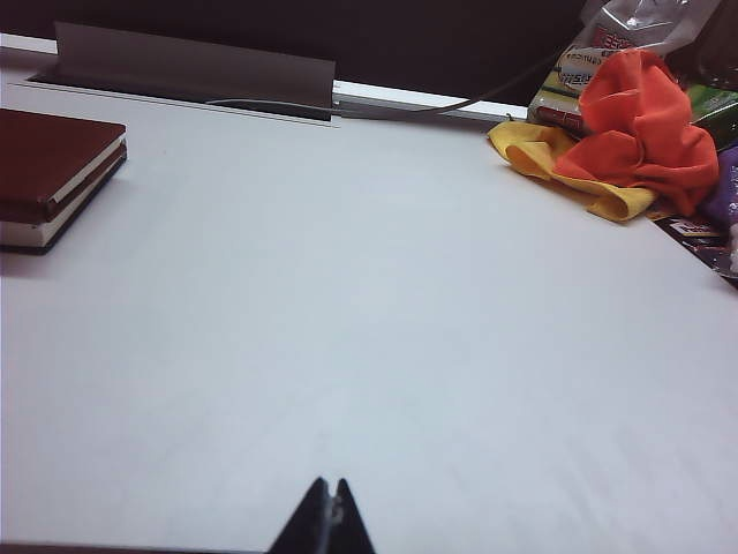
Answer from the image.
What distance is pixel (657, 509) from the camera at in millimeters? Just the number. 265
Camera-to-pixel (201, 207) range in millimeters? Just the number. 449
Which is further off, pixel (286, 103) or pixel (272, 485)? pixel (286, 103)
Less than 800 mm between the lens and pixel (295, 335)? yes
